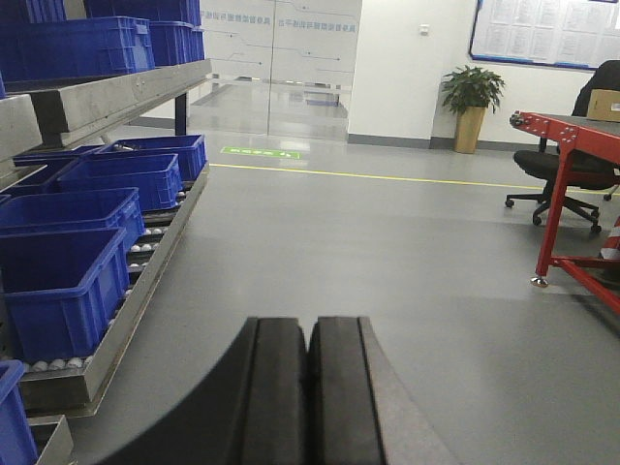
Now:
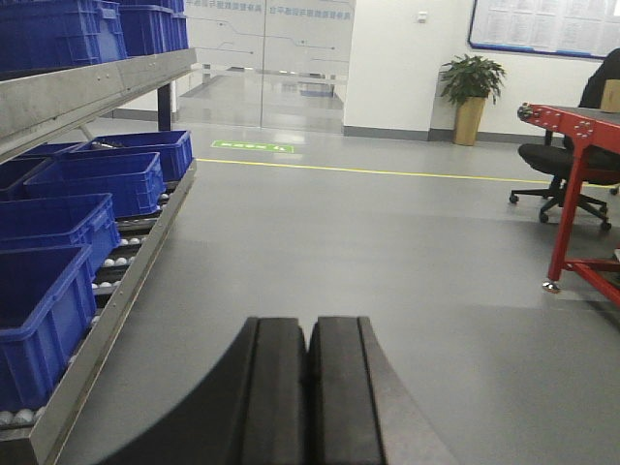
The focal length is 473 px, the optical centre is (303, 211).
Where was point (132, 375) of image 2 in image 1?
[154, 350]
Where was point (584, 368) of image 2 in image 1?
[565, 352]
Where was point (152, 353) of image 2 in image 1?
[172, 332]
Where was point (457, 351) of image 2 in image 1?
[449, 335]
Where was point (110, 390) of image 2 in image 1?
[136, 362]
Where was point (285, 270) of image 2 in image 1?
[291, 264]
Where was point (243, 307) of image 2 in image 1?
[253, 296]
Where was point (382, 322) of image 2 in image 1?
[380, 310]
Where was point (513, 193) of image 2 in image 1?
[509, 197]
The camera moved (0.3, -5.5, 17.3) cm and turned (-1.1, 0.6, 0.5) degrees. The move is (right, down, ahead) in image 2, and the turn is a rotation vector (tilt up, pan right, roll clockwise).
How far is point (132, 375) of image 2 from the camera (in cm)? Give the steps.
Same point in image 1: (154, 350)
Lens distortion: small
Corrected for the turn = (154, 350) rotated by (1.1, -0.6, -0.5) degrees = (151, 342)
Shift in y = 342 - 375 = -33 px
Pixels from centre = 342 - 211 = 131 px
Depth = (focal length * move down - pixels from centre * move ahead) / shift = (473 * (-5.5) - 131 * 17.3) / (-33) = (-2601.5 - 2266.3) / (-33) = -4867.8 / (-33) = 147.5 cm
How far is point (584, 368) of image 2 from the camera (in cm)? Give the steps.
Same point in image 1: (565, 352)
Lens distortion: small
Corrected for the turn = (565, 352) rotated by (1.1, -0.6, -0.5) degrees = (558, 339)
Shift in y = 339 - 368 = -29 px
Pixels from centre = 339 - 211 = 128 px
Depth = (focal length * move down - pixels from centre * move ahead) / shift = (473 * (-5.5) - 128 * 17.3) / (-29) = (-2601.5 - 2214.4) / (-29) = -4815.9 / (-29) = 166.1 cm
